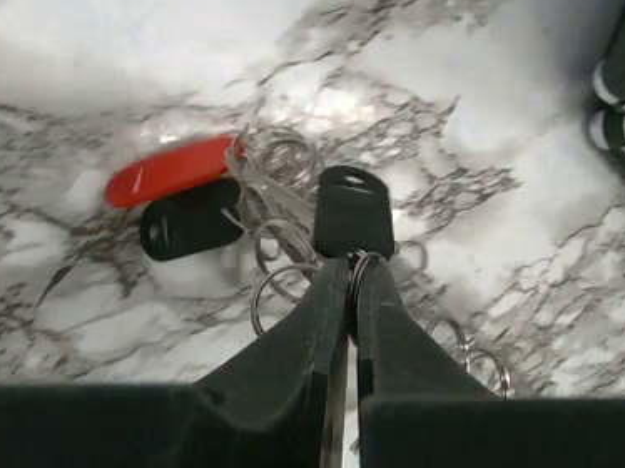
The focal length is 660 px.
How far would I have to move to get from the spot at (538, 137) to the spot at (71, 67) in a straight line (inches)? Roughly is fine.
That's roughly 9 inches.
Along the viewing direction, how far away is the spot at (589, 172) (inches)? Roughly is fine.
14 inches or so.
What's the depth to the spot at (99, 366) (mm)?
Looks like 233 millimetres.
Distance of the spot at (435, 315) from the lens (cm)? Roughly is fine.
Roughly 30 centimetres.
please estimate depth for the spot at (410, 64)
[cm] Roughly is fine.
It's roughly 28 centimetres from the lens.
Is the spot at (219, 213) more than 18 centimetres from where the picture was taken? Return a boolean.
True
